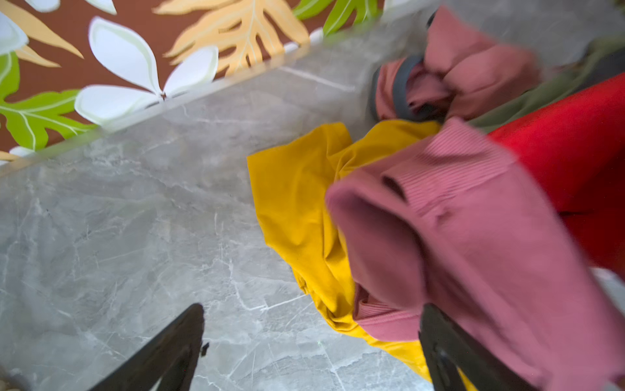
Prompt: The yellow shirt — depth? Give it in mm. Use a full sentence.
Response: Seen from the camera, the yellow shirt lies at a depth of 276 millimeters.

